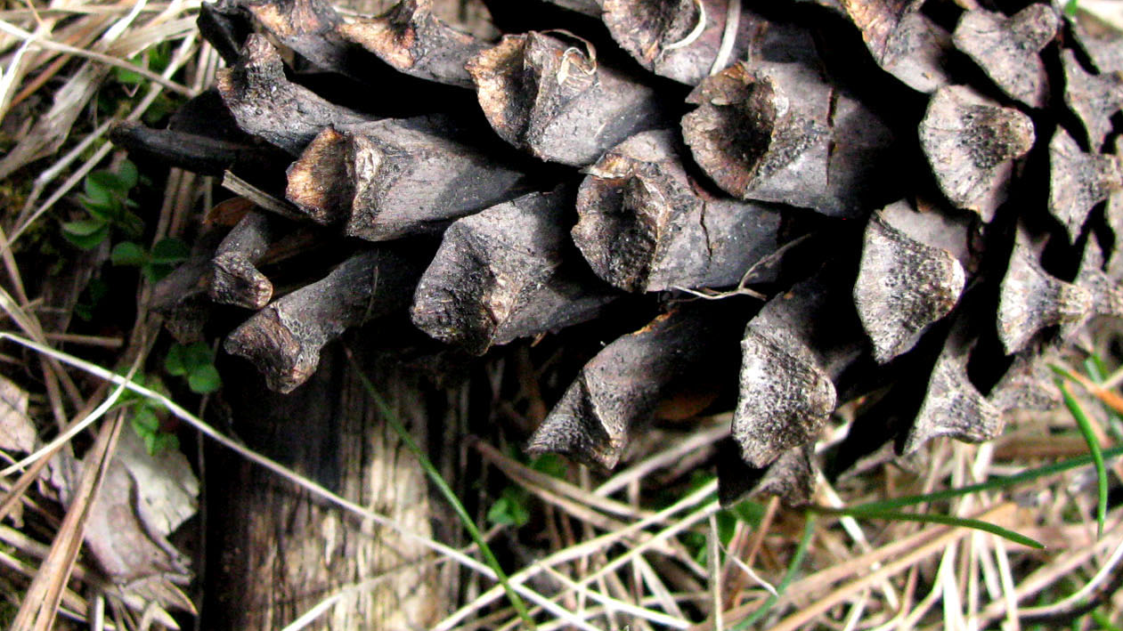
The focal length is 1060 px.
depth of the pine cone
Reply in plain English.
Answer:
The depth is 3.8 in.
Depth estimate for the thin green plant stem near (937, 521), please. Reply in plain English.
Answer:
Its depth is about 4.6 in.
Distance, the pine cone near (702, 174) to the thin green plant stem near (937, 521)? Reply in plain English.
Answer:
approx 2.0 in
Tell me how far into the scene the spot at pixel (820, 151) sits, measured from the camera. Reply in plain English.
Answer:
That's 3.9 in.
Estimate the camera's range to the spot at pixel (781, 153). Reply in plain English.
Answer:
That's 3.8 in.
